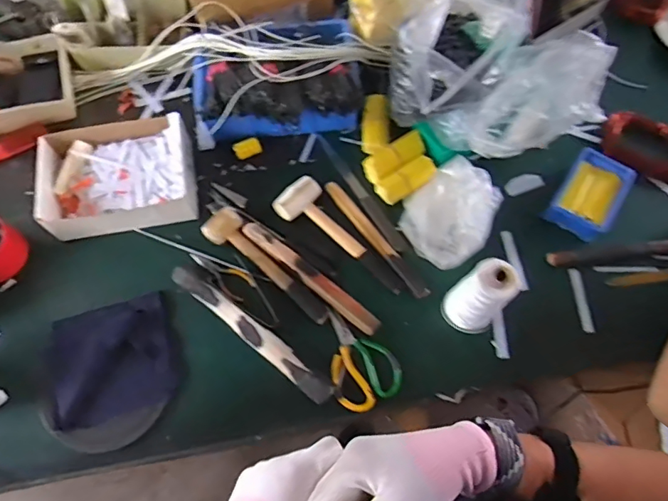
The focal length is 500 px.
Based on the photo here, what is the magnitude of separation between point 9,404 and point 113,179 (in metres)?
0.394

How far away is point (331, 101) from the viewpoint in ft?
2.738

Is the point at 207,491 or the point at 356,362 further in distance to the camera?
the point at 207,491

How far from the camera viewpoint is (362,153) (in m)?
0.936

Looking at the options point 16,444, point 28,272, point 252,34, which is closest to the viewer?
point 16,444

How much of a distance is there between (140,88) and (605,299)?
976 mm

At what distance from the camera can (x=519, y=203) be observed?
92.0cm

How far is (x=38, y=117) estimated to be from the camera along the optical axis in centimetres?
94.3

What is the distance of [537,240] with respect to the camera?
0.893 m

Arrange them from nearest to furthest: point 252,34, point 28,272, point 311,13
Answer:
1. point 28,272
2. point 252,34
3. point 311,13

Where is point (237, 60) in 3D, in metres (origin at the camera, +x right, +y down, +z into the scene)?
(-0.171, -0.338, 0.886)

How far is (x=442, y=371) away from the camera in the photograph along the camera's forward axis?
2.624 ft

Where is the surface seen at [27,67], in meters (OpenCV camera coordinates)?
(-0.617, -0.367, 0.999)

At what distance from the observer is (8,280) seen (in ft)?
2.738

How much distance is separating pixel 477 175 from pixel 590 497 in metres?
0.539

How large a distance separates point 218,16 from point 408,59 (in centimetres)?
38.1

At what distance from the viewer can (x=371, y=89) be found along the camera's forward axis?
3.506ft

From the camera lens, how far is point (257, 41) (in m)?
0.923

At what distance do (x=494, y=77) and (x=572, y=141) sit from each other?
12.70 inches

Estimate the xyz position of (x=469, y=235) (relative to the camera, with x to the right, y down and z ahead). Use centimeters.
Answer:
(22.8, -2.6, 83.4)

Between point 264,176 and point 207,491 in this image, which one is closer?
point 264,176

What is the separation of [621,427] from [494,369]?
1.477ft
